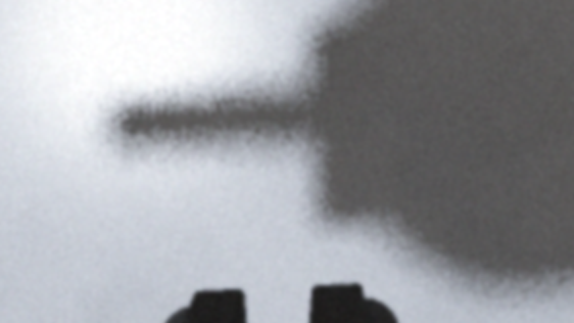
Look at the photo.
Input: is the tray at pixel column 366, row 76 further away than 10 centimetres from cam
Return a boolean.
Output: true
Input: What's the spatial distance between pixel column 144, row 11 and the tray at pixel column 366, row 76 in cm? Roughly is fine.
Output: ~4 centimetres
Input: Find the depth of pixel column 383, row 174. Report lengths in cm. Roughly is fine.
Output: ~23 centimetres
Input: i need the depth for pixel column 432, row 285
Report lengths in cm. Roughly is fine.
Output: ~23 centimetres
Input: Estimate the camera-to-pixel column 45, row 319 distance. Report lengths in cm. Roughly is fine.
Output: ~24 centimetres
